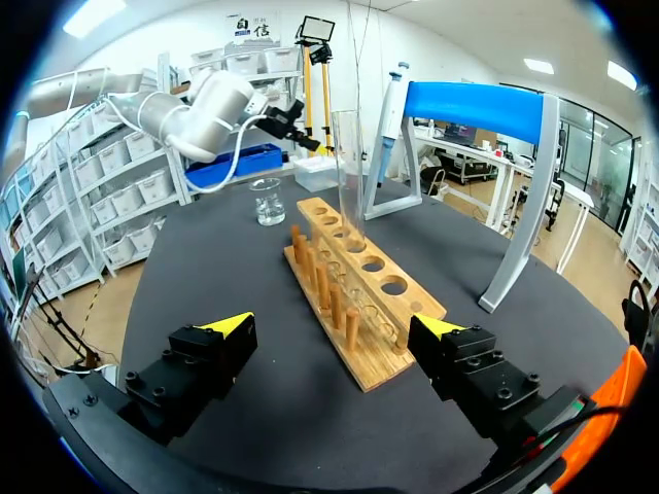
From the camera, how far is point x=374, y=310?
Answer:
23.0 cm
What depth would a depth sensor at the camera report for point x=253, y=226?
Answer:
43.1 cm
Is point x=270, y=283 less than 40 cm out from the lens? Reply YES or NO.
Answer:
YES
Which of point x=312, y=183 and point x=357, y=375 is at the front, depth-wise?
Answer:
point x=357, y=375
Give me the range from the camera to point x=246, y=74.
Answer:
126.9 cm
